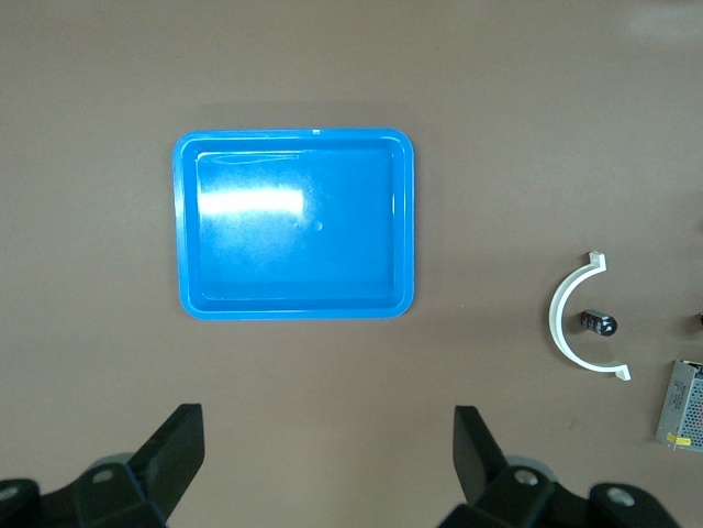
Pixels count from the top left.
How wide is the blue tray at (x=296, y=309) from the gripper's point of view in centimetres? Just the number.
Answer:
33.3
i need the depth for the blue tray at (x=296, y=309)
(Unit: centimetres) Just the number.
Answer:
60.8
